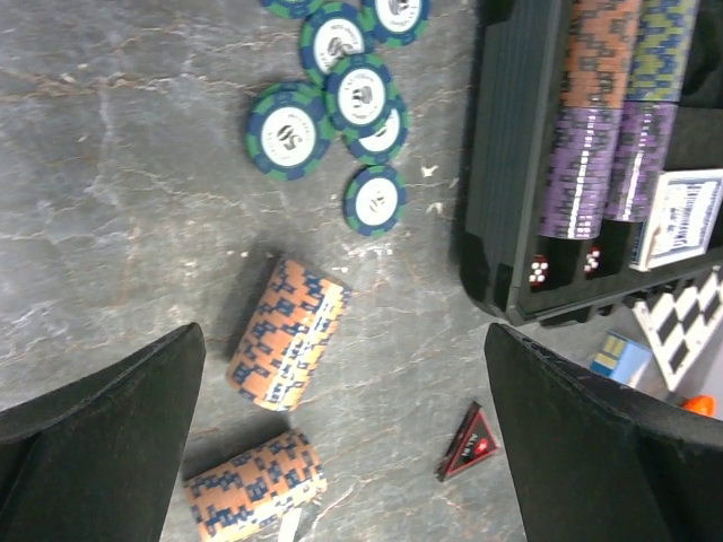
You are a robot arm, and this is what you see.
Depth reading at the spot at pixel x=385, y=269? Answer in millimetres. Number only.
=> 293
How far does the spot at pixel x=48, y=234 lie from the point of view of this shot? Answer in millimetres. Number only.
=> 190
Does the spot at pixel x=99, y=489 appear deeper in the image than the spot at pixel x=513, y=340? Yes or no?
=> no
